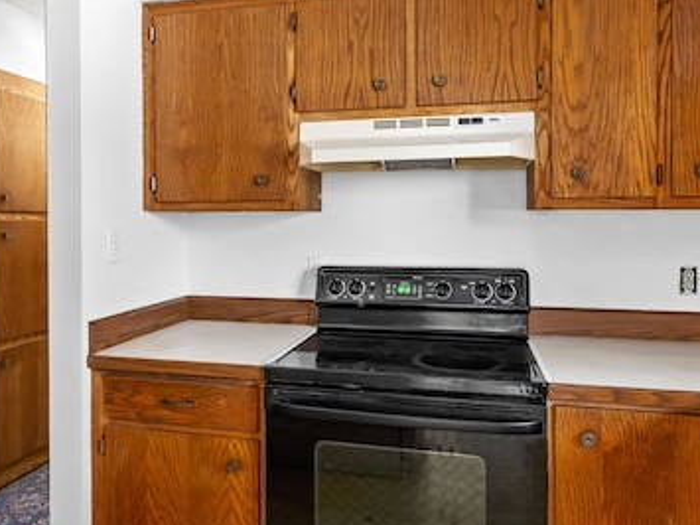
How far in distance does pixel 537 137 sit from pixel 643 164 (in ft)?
1.09

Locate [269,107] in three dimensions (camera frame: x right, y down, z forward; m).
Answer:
(-0.30, -0.57, 2.27)

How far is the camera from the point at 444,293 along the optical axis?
92.4 inches

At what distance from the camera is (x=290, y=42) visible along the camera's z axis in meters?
2.23

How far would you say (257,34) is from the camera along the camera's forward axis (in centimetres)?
226

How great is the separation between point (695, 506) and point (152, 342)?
1691mm

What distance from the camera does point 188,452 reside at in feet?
6.60

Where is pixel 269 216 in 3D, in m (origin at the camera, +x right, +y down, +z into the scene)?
(-0.33, -0.19, 2.59)

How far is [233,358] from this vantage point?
2014 millimetres

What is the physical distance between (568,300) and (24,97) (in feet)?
9.36

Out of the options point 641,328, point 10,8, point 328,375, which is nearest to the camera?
point 328,375

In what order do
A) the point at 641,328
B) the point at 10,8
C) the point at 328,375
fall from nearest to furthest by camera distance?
1. the point at 328,375
2. the point at 641,328
3. the point at 10,8

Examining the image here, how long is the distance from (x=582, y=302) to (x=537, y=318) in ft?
0.55

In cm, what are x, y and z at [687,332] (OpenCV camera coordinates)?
(115, 23, 225)

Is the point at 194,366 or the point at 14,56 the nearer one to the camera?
the point at 194,366

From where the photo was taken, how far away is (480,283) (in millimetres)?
2327

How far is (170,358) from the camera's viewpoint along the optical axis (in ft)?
6.58

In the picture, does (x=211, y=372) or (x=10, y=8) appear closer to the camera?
(x=211, y=372)

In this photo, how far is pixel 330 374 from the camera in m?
1.89

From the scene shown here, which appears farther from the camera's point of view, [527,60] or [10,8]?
[10,8]

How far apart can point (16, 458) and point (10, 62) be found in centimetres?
205

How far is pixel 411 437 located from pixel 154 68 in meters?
1.62

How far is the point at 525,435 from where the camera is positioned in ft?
5.80
